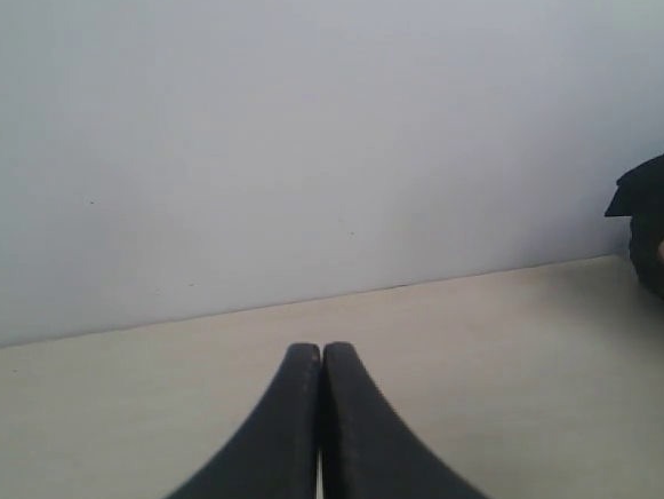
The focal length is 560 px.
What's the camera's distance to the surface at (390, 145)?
From the viewpoint of this photo, the surface at (390, 145) is 66.1 cm away.
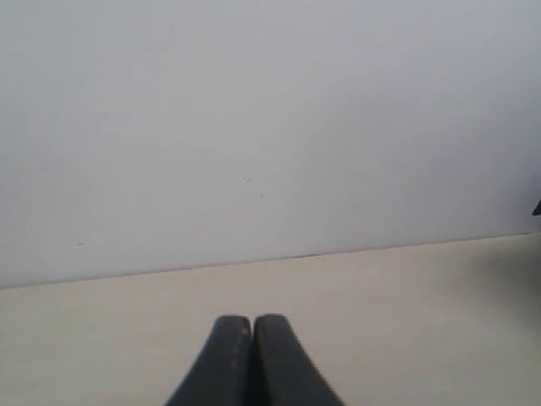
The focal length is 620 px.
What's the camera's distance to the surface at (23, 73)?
From the viewpoint of this photo, the surface at (23, 73) is 60.0 cm away.
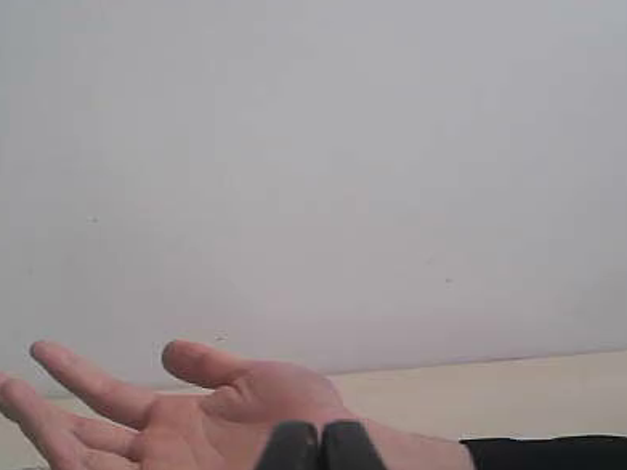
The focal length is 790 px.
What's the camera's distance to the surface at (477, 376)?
From the viewpoint of this photo, the surface at (477, 376) is 69.3 cm away.
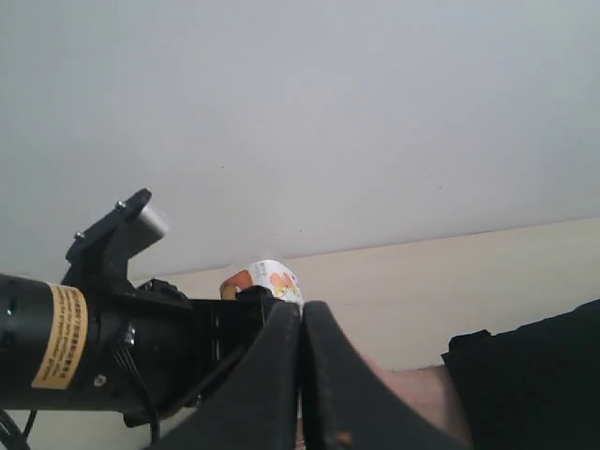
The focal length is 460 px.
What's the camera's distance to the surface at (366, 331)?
From the viewpoint of this photo, the surface at (366, 331) is 52.8 cm away.
